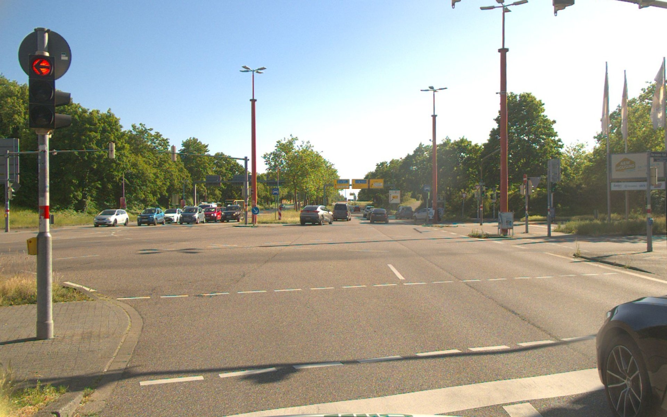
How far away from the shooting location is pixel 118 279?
1210 cm

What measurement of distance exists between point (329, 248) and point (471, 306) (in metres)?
11.8

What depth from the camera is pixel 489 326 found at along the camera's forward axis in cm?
762

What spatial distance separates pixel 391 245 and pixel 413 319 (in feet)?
48.7

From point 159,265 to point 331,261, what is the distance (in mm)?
4665

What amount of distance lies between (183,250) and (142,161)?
2411 inches

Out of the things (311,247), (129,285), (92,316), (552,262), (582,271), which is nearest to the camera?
(92,316)

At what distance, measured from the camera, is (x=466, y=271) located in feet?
45.3

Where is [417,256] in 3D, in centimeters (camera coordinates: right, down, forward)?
(247, 154, 1771)

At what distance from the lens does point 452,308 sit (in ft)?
29.0

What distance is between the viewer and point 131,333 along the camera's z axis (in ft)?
23.0

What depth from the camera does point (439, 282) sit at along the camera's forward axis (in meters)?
11.9

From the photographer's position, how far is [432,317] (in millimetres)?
8125

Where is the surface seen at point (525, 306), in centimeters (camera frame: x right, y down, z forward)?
(299, 155, 896)

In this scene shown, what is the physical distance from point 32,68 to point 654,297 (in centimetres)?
689

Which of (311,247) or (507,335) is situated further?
(311,247)

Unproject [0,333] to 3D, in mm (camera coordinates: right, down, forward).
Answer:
(-4148, 1494, 6883)

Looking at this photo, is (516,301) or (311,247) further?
(311,247)

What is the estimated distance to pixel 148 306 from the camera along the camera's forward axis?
8.96 m

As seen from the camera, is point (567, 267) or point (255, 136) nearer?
point (567, 267)

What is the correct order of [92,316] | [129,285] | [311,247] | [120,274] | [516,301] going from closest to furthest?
[92,316]
[516,301]
[129,285]
[120,274]
[311,247]

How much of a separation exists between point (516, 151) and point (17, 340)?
61.8 metres

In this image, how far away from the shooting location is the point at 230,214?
54.5 metres
